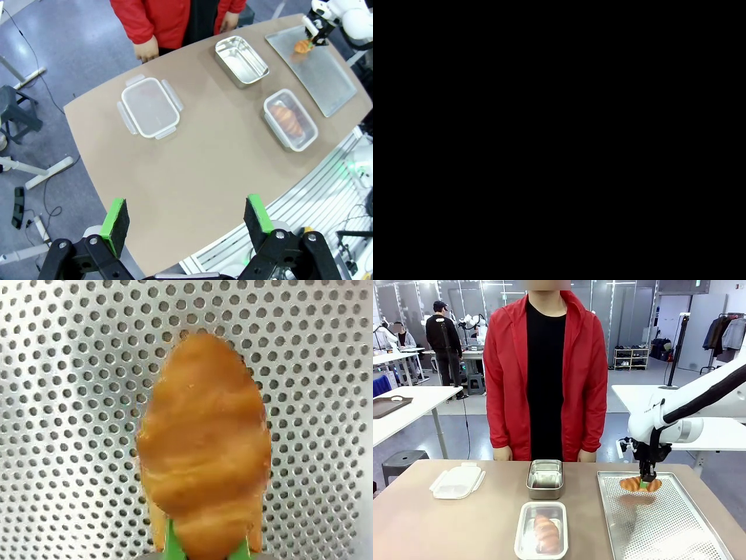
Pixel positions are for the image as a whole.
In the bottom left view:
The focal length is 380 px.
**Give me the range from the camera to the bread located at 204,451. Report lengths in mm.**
119 mm.

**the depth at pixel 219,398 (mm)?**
119 mm.

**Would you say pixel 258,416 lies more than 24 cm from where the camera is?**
No.

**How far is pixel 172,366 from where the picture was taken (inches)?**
5.0 in.

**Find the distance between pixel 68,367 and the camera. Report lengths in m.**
0.179 m.

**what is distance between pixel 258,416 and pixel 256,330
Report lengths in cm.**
6.8 cm.

